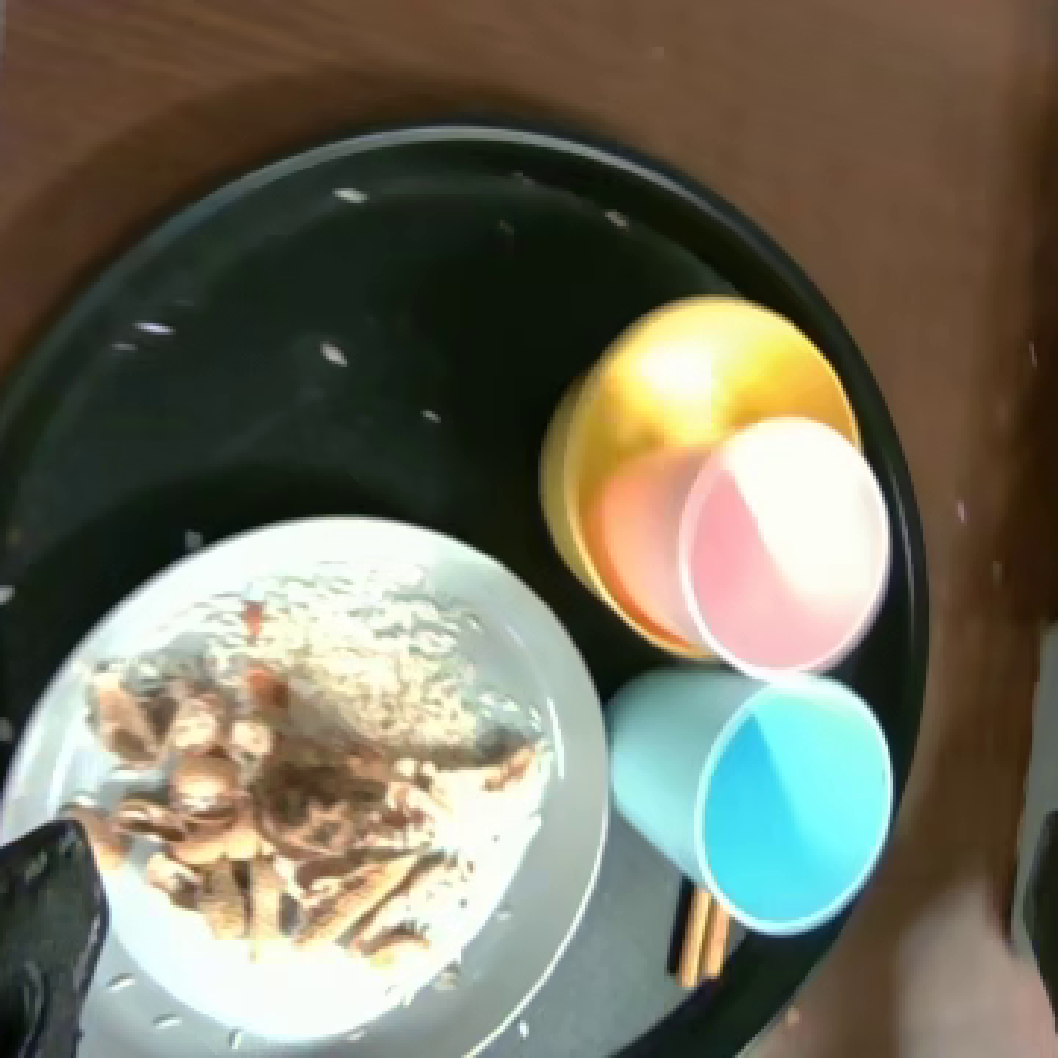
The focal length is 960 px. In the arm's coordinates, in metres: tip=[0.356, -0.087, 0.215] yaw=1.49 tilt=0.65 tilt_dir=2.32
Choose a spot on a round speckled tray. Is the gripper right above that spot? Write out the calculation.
Round speckled tray: pixel (318, 354)
Where the gripper would land: (242, 641)
Gap right in the picture ≈ 0.023 m
Gap up in the picture ≈ 0.090 m
Picture right, in the arm's axes = (cos(yaw), sin(yaw)) = (cos(1.49), sin(1.49)) = (0.081, 0.997)
Picture up, in the arm's axes = (-sin(yaw), cos(yaw)) = (-0.997, 0.081)
Move = gap right × picture right + gap up × picture up = 0.023 × (0.081, 0.997) + 0.090 × (-0.997, 0.081) = (-0.088, 0.030) m
New position = tip + move = (0.356, -0.087) + (-0.088, 0.030) = (0.268, -0.057) m
Length of the move = √((-0.088)² + 0.030²) = 0.093 m
Lined up (within 0.02 m)? 0.093 ≥ 0.02, so no
